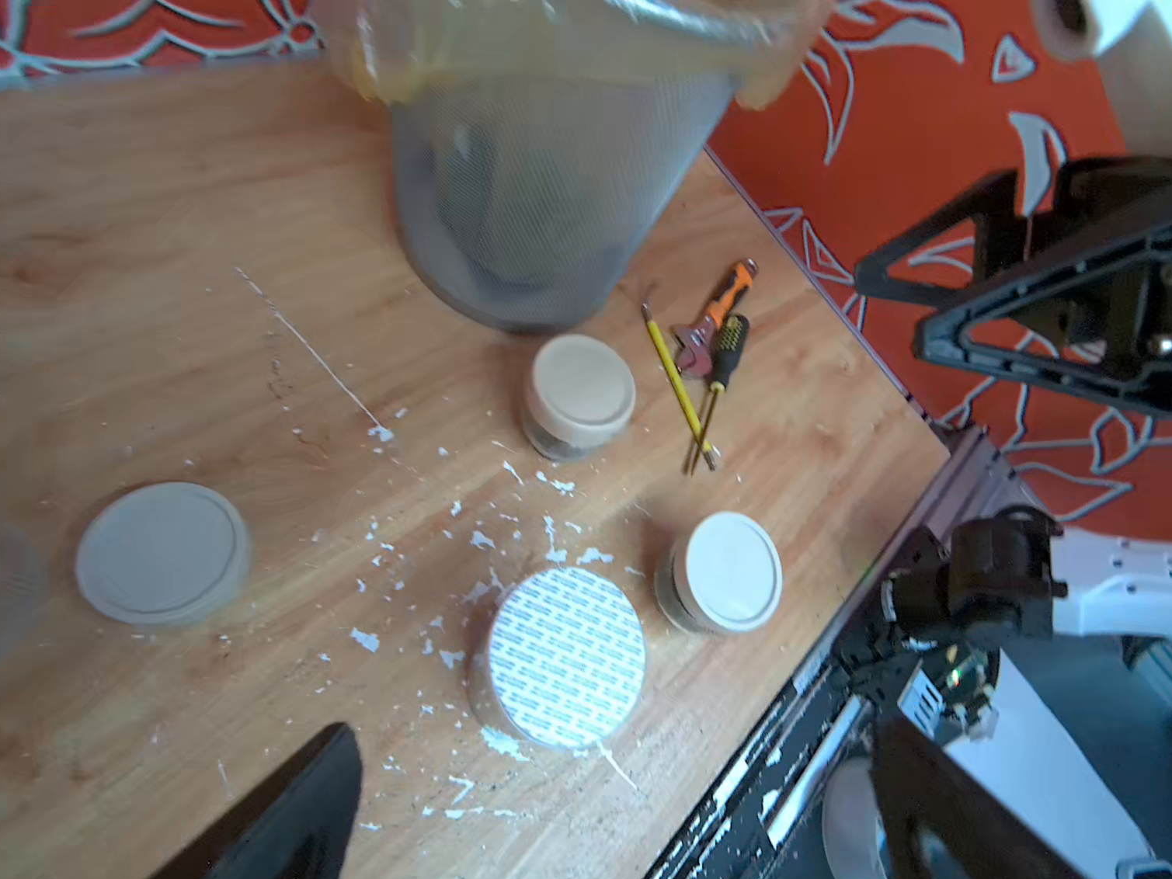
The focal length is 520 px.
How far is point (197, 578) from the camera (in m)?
0.311
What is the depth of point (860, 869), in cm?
38.2
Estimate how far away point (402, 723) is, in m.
0.333
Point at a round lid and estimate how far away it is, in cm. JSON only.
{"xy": [565, 638], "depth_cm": 27.0}
